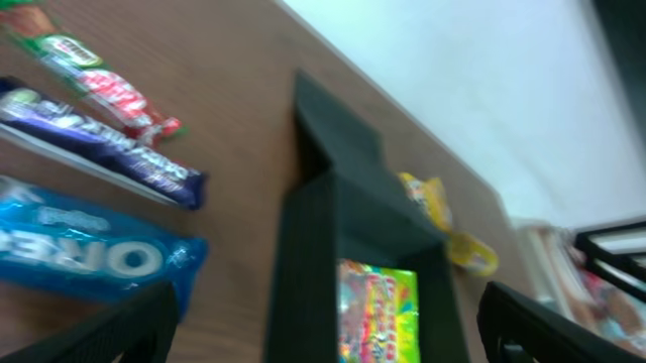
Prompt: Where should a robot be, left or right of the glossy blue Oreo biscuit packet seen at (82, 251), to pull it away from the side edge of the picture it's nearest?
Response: right

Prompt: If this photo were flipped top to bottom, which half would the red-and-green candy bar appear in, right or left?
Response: left

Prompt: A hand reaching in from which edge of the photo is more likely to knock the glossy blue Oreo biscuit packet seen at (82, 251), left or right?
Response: left

